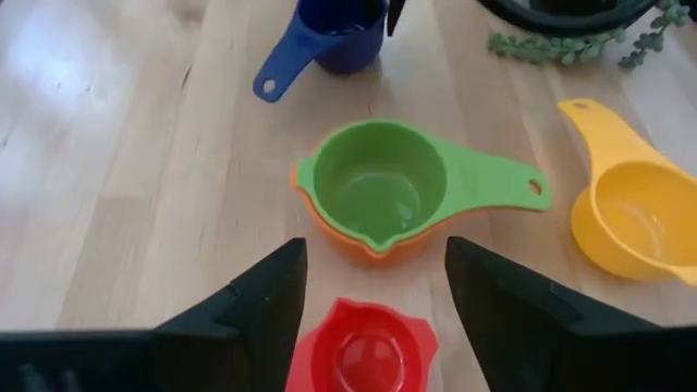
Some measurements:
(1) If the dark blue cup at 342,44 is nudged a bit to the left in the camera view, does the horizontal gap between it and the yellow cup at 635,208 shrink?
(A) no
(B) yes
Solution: (A) no
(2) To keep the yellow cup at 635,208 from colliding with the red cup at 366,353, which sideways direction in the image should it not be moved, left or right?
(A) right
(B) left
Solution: (B) left
